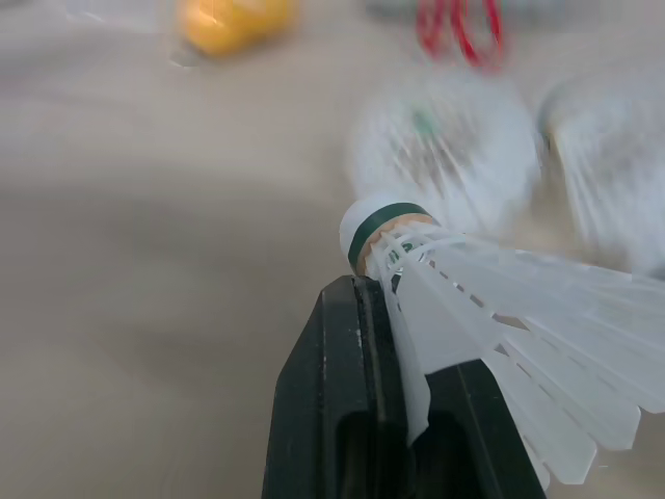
Which is closer: the spot at 395,224, the spot at 276,403? the spot at 276,403
Which is closer: the spot at 450,280, the spot at 486,381? the spot at 486,381
Which is closer: the spot at 358,246, the spot at 560,132? the spot at 358,246
Any idea how far the spot at 276,403 is from the spot at 448,238? Roughly is fine. 5 cm
Checking: how far is the spot at 448,238 from my camera right now? Roughly is fine. 9 cm
